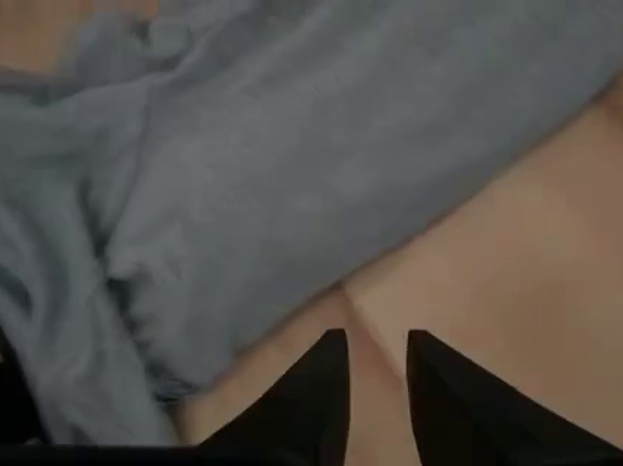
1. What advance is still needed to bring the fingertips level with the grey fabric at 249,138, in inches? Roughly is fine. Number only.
6
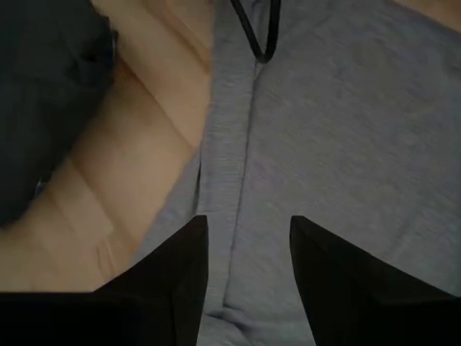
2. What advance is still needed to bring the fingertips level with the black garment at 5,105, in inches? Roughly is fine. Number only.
10
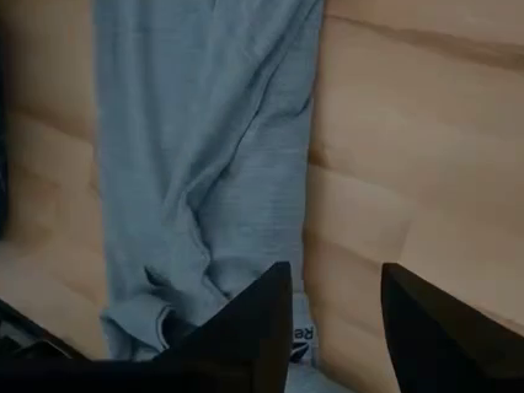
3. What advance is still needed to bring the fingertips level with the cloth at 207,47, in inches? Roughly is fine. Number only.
8
